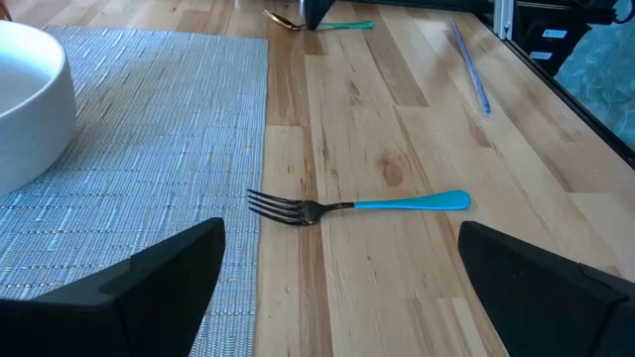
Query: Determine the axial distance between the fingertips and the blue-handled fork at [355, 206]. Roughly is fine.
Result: 124 millimeters.
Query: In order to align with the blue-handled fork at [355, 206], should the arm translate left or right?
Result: Right.
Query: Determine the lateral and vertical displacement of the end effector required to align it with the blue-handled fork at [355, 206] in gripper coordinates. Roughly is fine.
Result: Right by 16 millimeters / down by 45 millimeters.
